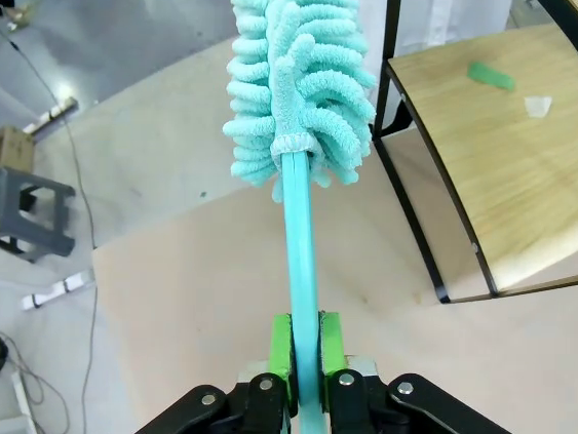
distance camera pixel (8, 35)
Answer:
About 81.9 inches.
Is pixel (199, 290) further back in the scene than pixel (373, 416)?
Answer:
Yes
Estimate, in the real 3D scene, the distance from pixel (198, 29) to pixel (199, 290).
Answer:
I'd say 63.8 inches.
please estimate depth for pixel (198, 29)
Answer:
I'd say 64.8 inches.
